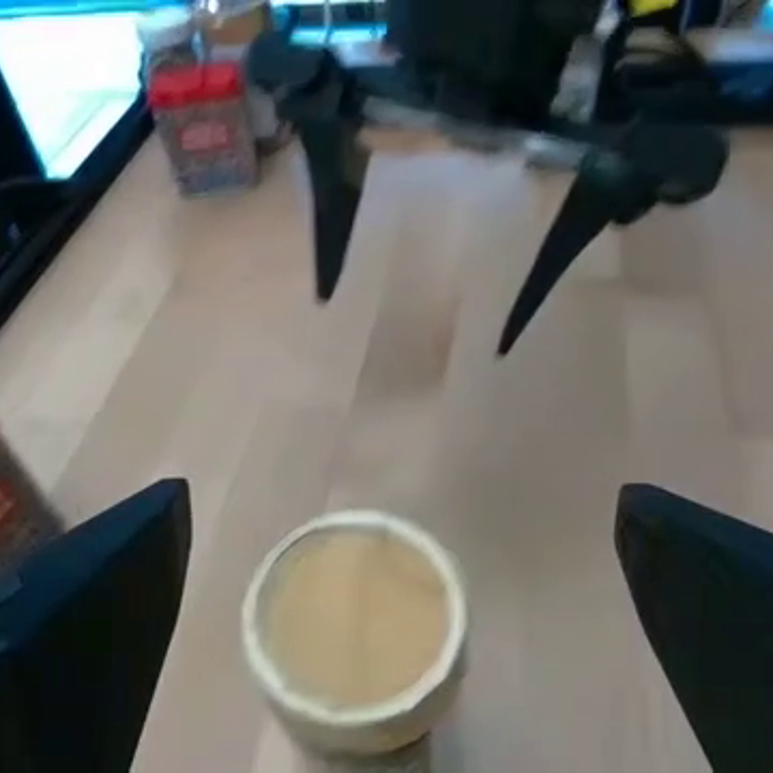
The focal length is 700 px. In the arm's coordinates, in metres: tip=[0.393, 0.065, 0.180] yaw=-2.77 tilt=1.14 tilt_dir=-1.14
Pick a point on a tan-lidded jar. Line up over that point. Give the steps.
Tan-lidded jar: at (355, 623)
Going straight down, the gripper lands at: (407, 704)
Gap right in the image ~ -0.011 m
Gap up in the image ~ 0.021 m
Image right, in the arm's axes = (cos(yaw), sin(yaw)) = (cos(-2.77), sin(-2.77)) = (-0.932, -0.363)
Image up, in the arm's axes = (-sin(yaw), cos(yaw)) = (0.363, -0.932)
Move = gap right * image right + gap up * image up = -0.011 * (-0.932, -0.363) + 0.021 * (0.363, -0.932) = (0.018, -0.016) m
Target = tip + move = (0.393, 0.065) + (0.018, -0.016) = (0.411, 0.049) m
Distance to move = sqrt(0.018**2 + (-0.016)**2) = 0.024 m
Already lined up (within 0.02 m)? 0.024 >= 0.02, so no
